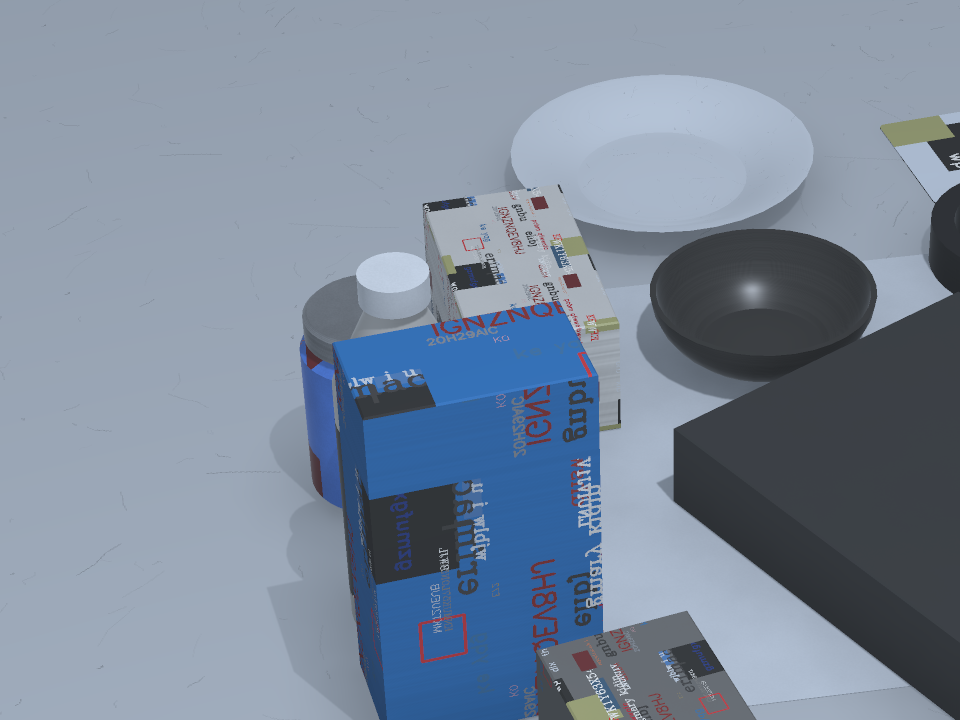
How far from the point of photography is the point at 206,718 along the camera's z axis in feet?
3.888

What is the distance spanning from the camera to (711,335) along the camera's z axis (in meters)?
1.392

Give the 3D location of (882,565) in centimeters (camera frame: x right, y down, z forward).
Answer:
(17.1, 8.7, 118.1)

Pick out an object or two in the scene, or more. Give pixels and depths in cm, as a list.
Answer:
- bowl [761,301]: 141.1 cm
- plate [664,152]: 153.7 cm

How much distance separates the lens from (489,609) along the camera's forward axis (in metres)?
1.136

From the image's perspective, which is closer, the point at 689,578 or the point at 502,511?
the point at 502,511

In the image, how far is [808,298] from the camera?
1405mm

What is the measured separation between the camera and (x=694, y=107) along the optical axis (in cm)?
156.0

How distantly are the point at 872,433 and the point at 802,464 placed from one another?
0.130 ft

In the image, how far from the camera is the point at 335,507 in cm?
129.9

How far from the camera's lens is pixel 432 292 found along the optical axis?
4.618ft

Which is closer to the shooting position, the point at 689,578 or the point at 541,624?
the point at 541,624

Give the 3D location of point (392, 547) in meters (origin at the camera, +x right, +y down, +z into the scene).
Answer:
(-0.035, 0.074, 1.104)

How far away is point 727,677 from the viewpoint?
3.549 feet

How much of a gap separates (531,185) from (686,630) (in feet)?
1.421

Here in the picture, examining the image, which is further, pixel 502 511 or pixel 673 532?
pixel 673 532

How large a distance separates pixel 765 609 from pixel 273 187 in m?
0.439

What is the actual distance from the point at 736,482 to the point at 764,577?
0.045 meters
